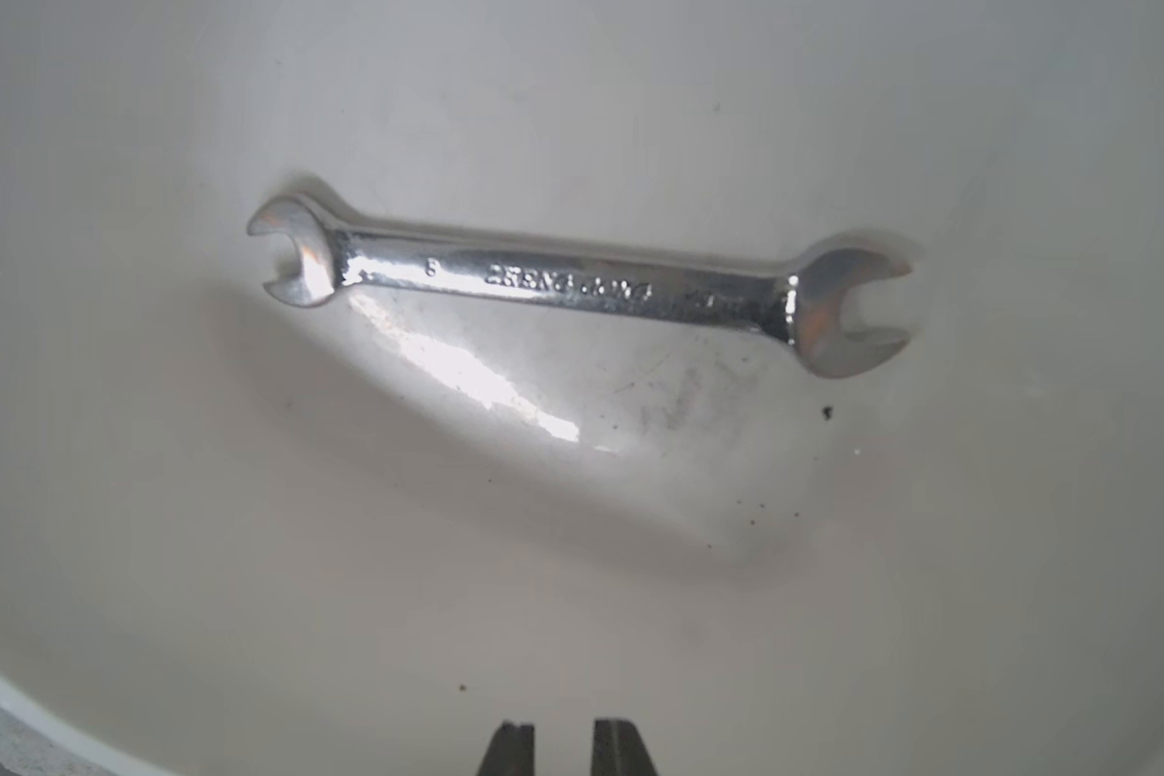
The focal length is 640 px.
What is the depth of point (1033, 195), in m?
0.104
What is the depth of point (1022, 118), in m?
0.101
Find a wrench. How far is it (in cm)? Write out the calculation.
Position in the image: (567, 278)
Endpoints: (294, 257), (843, 307)
Size in pixels = √((843 − 294)² + (307 − 257)²) = 551 px
Actual size ≈ 10.2 cm
Distance from the camera = focal length × actual size / size in pixels = 640 × 10.2 / 551 = 11.8 cm
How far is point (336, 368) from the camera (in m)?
0.133
